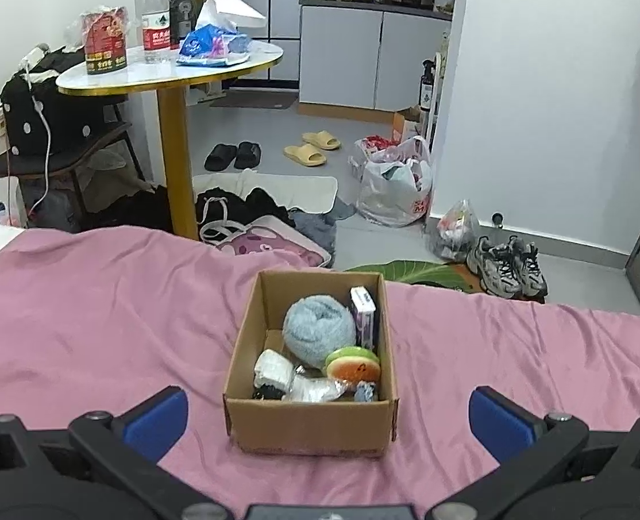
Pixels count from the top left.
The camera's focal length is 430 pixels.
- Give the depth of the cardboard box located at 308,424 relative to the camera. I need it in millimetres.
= 360
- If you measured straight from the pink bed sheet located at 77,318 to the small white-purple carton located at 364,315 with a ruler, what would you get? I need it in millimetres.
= 408
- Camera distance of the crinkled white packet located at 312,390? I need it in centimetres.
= 42.5
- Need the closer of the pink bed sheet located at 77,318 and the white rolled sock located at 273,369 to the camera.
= white rolled sock
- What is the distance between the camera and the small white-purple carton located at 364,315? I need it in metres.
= 0.471
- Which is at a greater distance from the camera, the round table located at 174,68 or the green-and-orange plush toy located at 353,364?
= round table
